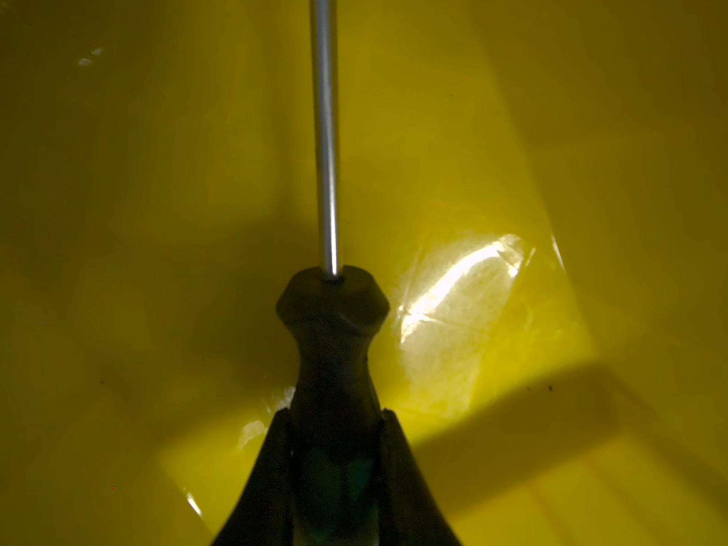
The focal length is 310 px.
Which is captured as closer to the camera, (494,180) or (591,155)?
(591,155)

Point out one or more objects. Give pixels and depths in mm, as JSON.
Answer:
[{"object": "teal-and-black screwdriver", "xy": [331, 331], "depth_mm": 73}, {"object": "yellow bin", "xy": [99, 189], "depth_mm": 91}]

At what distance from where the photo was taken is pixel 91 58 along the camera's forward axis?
8.3cm

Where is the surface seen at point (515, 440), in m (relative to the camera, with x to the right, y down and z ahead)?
(0.057, 0.060, 0.124)

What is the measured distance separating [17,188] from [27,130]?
0.02m

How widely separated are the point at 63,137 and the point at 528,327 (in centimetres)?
16.4

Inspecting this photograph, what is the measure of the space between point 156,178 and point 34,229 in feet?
0.14

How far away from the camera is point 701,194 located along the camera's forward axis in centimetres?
6.3

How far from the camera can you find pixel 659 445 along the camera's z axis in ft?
0.35

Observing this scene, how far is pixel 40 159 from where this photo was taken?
87 millimetres

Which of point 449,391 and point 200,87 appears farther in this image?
point 449,391

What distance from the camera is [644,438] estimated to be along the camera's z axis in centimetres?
11.2

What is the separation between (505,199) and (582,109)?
0.03 metres

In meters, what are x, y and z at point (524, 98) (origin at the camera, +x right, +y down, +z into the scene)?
(0.043, -0.044, 0.084)

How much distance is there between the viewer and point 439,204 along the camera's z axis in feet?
0.33

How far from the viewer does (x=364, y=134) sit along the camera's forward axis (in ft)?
0.31

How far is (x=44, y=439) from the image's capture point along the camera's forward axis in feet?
0.27

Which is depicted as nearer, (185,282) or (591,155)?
(591,155)
